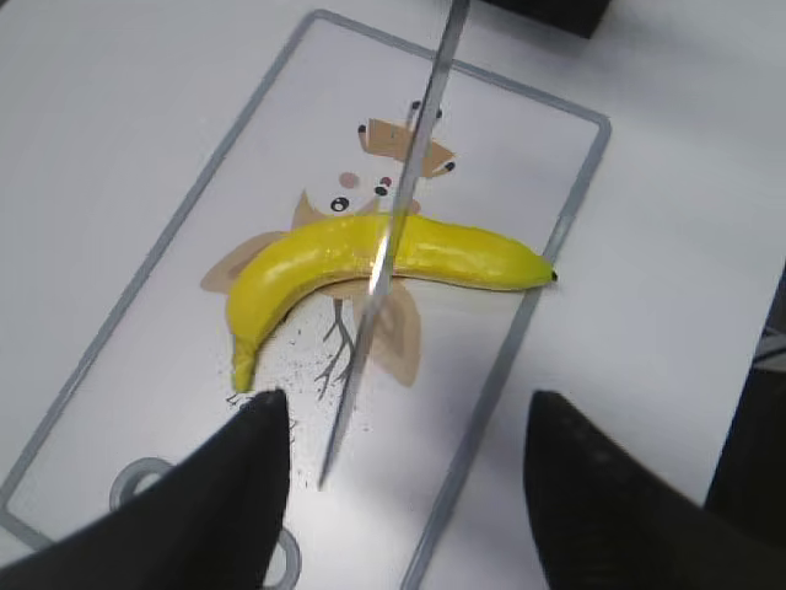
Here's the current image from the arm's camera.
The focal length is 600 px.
Gripper pointing at the banana seen at [323, 252] with under 0.03 metres of offset from its axis? no
Gripper pointing at the blade seen at [388, 246] with under 0.04 metres of offset from its axis? yes
Advance the TCP 0.4 metres along its approach direction: would it remain short of the banana seen at [323, 252]? no
gap between jaw tips and the grey-rimmed board seen at [145, 393]? 0.270 metres
Along the approach direction, how far is the blade seen at [388, 246] past the fingertips? 0.214 metres
